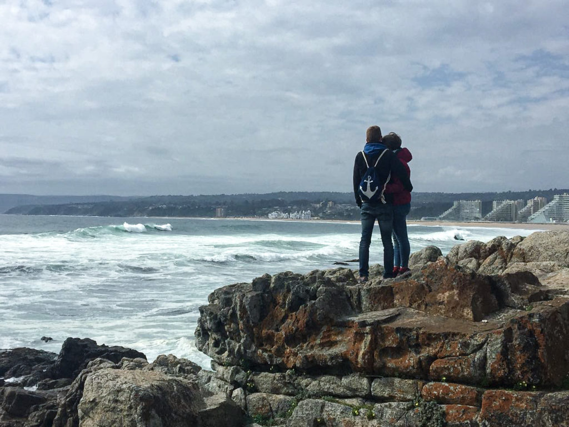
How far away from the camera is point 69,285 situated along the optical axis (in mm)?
18625

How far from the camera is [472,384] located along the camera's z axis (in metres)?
4.54

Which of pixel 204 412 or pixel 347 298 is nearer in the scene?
pixel 204 412

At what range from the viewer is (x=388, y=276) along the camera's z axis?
671 cm

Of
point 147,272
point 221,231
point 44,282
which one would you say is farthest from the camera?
point 221,231

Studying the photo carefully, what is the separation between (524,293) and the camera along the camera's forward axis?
5.36 metres

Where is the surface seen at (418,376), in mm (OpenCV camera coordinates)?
(1239, 1505, 4812)

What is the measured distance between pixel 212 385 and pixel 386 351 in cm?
227

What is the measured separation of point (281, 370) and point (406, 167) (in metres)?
3.03

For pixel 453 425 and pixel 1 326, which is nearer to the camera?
pixel 453 425

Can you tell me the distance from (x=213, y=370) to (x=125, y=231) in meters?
49.4

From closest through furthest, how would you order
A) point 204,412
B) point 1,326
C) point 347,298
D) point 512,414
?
point 512,414
point 204,412
point 347,298
point 1,326

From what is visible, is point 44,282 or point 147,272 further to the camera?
point 147,272

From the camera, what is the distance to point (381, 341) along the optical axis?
5055 mm

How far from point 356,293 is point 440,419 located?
5.74 ft

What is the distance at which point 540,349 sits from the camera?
4.34 metres

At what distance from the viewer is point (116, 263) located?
25516 mm

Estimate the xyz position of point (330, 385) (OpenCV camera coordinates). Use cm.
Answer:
(46, 172, 522)

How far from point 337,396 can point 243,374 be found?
128 centimetres

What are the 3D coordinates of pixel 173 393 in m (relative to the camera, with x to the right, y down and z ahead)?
(-1.03, 1.66, 4.82)

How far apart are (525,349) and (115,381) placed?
11.8ft

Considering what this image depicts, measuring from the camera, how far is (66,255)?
28.3 meters

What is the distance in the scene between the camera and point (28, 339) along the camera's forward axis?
1127 cm
